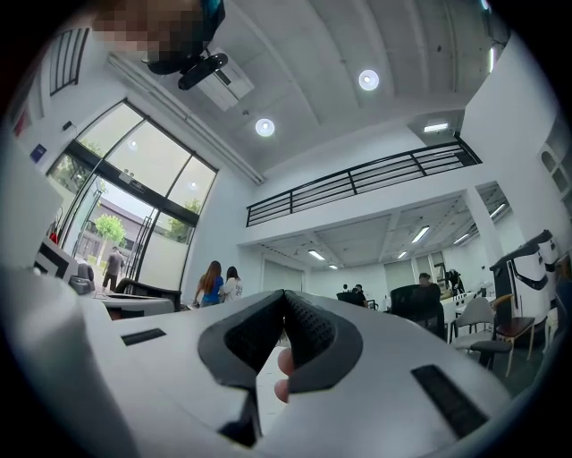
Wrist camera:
Based on this photo, what's the distance between the surface at x=352, y=153 and the surface at x=256, y=116 in cm? Around 305 centimeters.
Which of these is closer to the viewer: the surface at x=256, y=116 or the surface at x=395, y=211? The surface at x=395, y=211.
The surface at x=357, y=116 vs the surface at x=166, y=234: is the first one nearer the camera? No.
Estimate the distance from the camera to the surface at x=332, y=219. Use cm. Around 238 centimeters.
